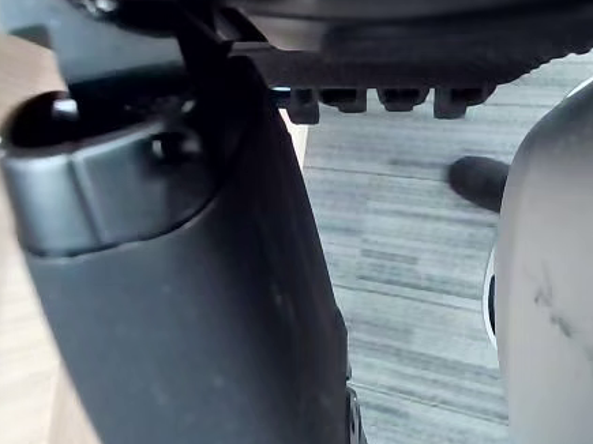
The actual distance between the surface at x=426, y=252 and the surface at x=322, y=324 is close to 51 cm.
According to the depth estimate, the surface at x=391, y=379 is 58 cm from the camera.
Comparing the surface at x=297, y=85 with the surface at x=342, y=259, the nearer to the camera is the surface at x=297, y=85.
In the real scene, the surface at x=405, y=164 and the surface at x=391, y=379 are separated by 30 cm, point to point.
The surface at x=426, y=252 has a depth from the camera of 55 cm.
